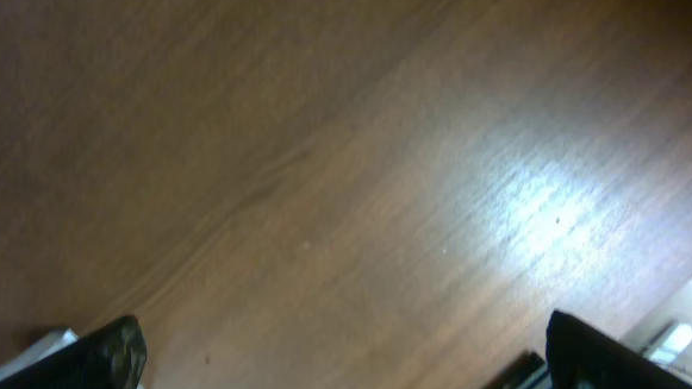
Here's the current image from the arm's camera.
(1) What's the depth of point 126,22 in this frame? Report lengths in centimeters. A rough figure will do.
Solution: About 31 cm
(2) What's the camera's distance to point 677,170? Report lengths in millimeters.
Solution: About 395 mm
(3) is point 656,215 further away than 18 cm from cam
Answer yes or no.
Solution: Yes
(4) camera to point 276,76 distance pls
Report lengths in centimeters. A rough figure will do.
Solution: About 34 cm
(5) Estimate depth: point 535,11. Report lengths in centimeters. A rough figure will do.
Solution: About 35 cm
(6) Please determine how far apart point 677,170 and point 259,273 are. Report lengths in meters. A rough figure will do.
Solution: About 0.43 m
